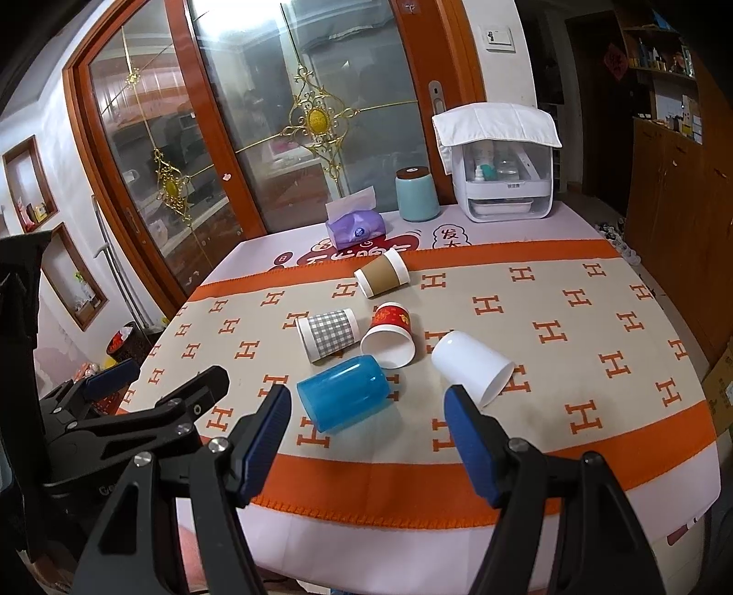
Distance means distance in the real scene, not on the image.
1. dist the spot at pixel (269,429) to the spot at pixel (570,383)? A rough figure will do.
36 cm
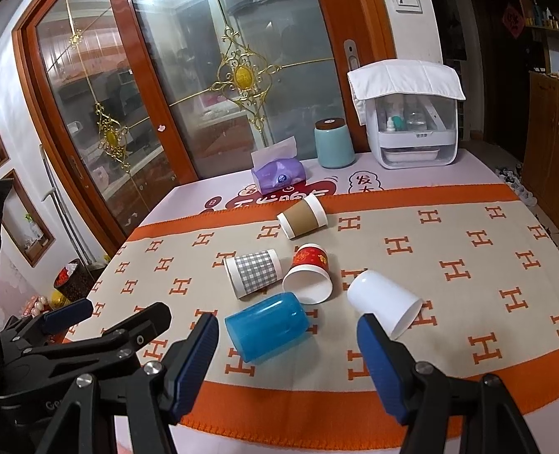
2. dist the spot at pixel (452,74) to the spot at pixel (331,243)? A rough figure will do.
56 cm
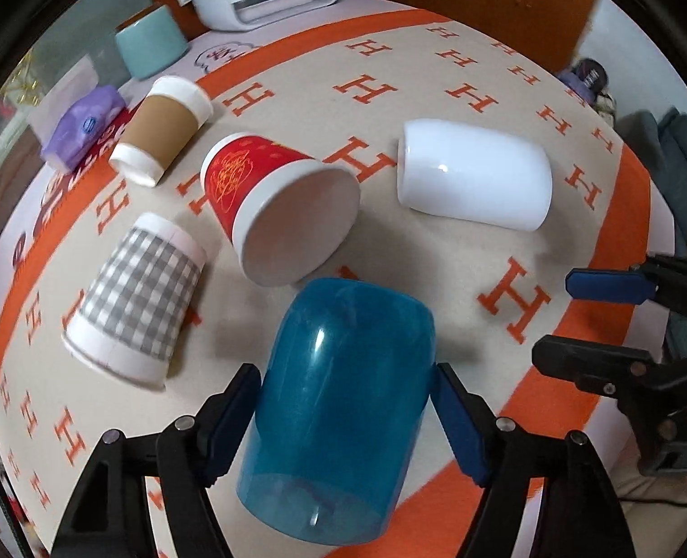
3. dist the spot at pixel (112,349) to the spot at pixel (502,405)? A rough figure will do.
21 cm
